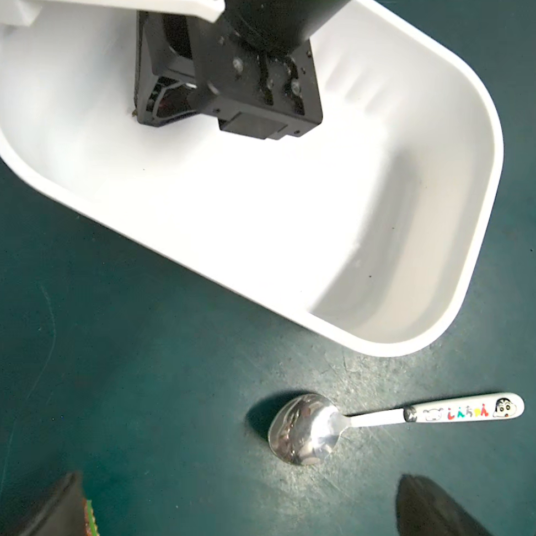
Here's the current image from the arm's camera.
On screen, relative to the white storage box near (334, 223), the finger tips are lower.
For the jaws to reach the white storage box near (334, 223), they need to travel 5.7 centimetres to the right, 1.5 centimetres up and 17.2 centimetres forward.
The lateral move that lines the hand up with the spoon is 3.4 centimetres to the right.
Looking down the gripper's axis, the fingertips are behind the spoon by 8.7 centimetres.
